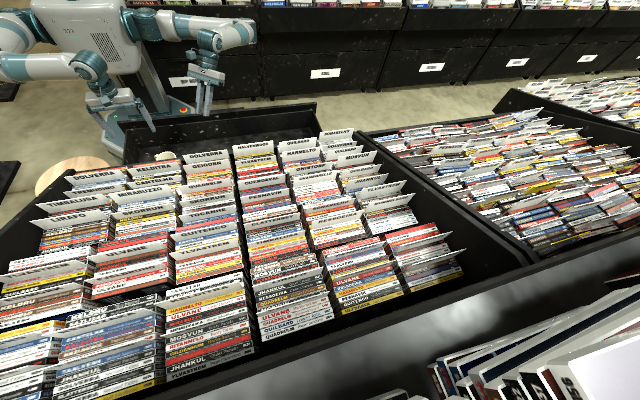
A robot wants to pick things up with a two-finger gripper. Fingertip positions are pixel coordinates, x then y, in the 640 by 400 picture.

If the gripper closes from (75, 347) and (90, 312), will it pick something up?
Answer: Yes

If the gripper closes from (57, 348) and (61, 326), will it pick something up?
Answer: No

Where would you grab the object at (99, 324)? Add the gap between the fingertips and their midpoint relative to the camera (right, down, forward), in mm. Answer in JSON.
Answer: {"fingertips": [[94, 337], [96, 316]], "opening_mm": 34, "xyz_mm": [-381, 215, 426]}

